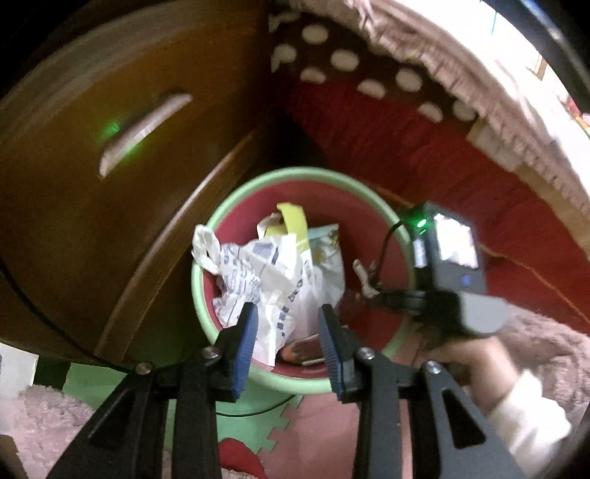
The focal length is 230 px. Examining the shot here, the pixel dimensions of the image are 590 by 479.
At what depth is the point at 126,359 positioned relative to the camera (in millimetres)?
182

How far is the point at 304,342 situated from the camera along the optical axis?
29.2cm

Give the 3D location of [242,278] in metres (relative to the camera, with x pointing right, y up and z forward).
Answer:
(-0.045, -0.028, 0.229)

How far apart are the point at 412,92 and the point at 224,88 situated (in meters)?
0.212

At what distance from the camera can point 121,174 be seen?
0.124 metres

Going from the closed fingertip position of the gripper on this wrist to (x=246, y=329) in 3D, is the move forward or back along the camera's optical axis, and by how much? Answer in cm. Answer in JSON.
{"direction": "back", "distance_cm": 3.5}

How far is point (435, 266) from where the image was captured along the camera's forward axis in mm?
147

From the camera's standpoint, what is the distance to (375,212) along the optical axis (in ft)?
0.856

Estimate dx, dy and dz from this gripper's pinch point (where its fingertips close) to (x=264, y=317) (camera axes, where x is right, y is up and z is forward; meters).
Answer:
(-0.025, -0.039, 0.115)

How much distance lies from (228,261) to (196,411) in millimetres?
187

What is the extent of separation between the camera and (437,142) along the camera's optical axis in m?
0.220

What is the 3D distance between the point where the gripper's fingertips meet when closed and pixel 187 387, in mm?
80

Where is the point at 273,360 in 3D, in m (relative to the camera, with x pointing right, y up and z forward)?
(-0.014, -0.120, 0.227)

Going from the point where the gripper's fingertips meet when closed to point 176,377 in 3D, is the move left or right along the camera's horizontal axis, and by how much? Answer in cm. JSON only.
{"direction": "left", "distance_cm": 4.0}

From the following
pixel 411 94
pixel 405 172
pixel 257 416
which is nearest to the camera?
pixel 411 94

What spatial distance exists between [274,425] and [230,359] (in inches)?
15.51

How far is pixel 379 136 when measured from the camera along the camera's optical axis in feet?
0.840

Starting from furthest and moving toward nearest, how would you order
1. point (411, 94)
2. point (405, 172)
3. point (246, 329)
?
point (405, 172) > point (411, 94) > point (246, 329)

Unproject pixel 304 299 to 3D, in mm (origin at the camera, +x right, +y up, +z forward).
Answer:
(24, -61, 283)

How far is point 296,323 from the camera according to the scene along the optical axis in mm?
280

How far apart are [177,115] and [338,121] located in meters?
0.210

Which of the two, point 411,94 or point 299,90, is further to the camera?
point 299,90

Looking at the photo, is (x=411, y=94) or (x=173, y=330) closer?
(x=411, y=94)

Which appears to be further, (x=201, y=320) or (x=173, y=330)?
(x=173, y=330)

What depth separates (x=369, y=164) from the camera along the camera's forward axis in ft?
0.987

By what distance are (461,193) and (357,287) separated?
22.5 centimetres

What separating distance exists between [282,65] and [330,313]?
298 millimetres
